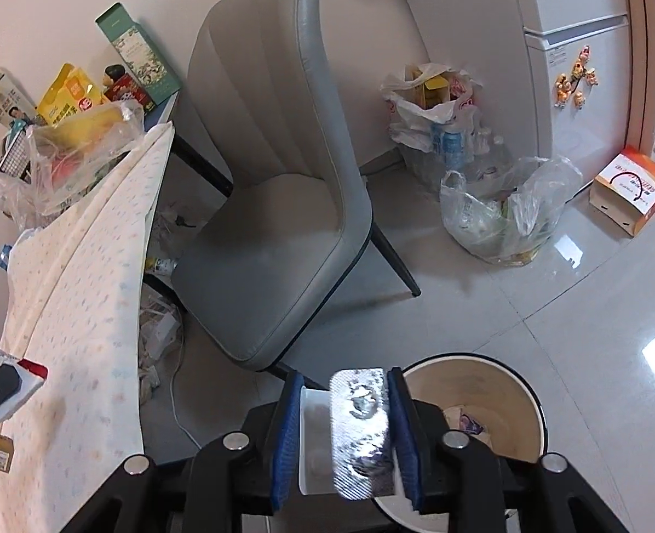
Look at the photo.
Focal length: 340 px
Can you see whether the spot at pixel (161, 338) or the spot at pixel (509, 386) is farther from the camera? Given the spot at pixel (161, 338) and the spot at pixel (509, 386), the farther one from the lens is the spot at pixel (161, 338).
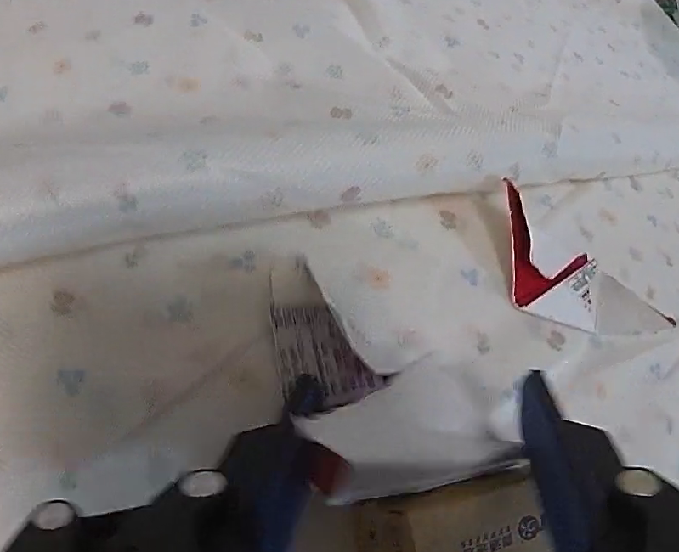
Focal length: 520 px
Can you see whether the spot at pixel (258, 521) or the spot at pixel (580, 105) is farther from the camera? Given the spot at pixel (258, 521) and the spot at pixel (580, 105), the farther one from the lens is the spot at pixel (580, 105).
